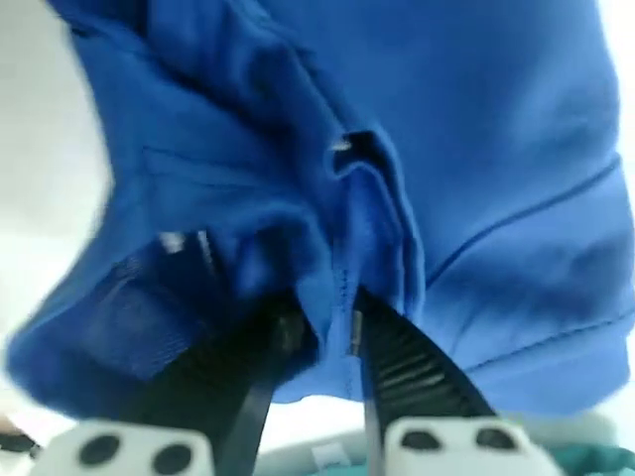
Depth estimate for the blue shirt at 476,148, please. Use m. Number only. 0.11
Which one is less deep in the scene, the spot at pixel 479,95 or the spot at pixel 26,318? spot at pixel 479,95
The spot at pixel 393,170 — depth? Use m. Number only. 0.12
Need depth of the spot at pixel 279,137 from the camera. Use m. Number only. 0.12
please estimate depth for the spot at pixel 300,259
Use m. Number only. 0.13
Quick check: how far is the spot at pixel 26,318 from the blue shirt at 476,148? Use m. Number only. 0.18
